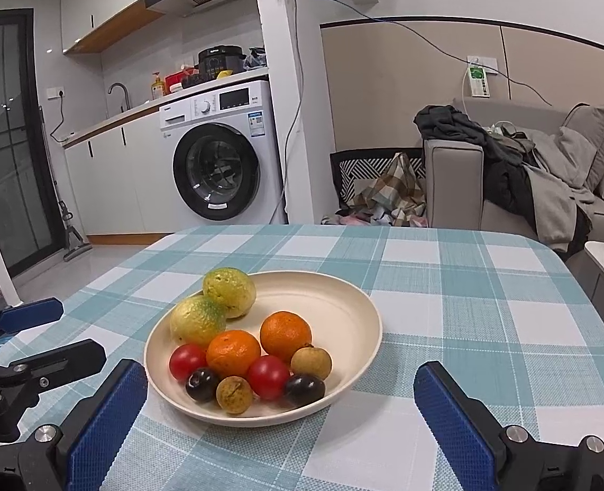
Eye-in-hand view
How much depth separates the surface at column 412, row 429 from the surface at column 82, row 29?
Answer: 1.61 meters
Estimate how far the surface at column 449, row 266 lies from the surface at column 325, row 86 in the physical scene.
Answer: 1.69 meters
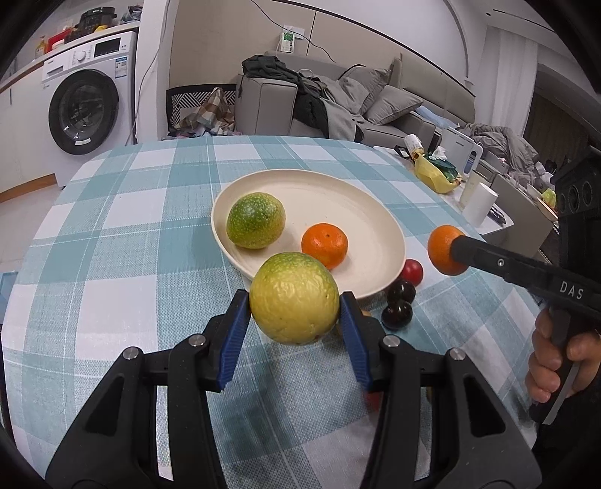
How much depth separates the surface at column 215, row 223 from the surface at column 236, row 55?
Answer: 1.11 meters
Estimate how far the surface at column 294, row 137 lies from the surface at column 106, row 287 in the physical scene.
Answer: 0.52 meters
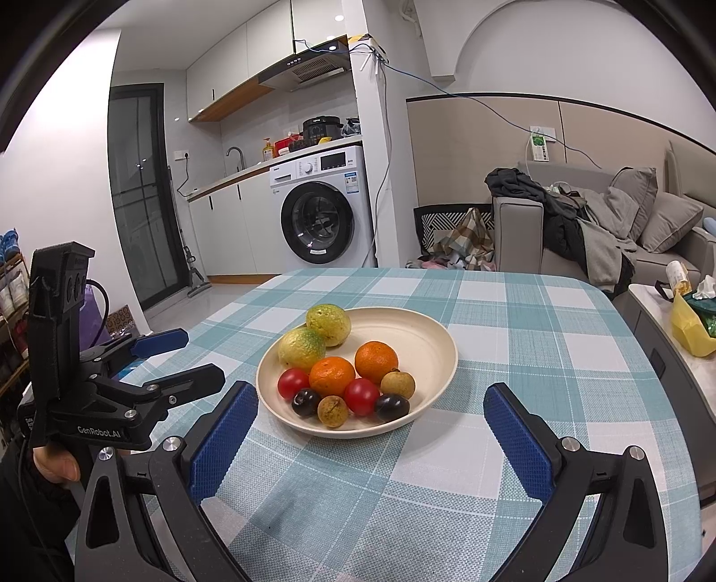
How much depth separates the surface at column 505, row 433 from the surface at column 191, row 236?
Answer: 2.22 meters
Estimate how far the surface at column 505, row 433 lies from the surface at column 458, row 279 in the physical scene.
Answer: 0.46 meters
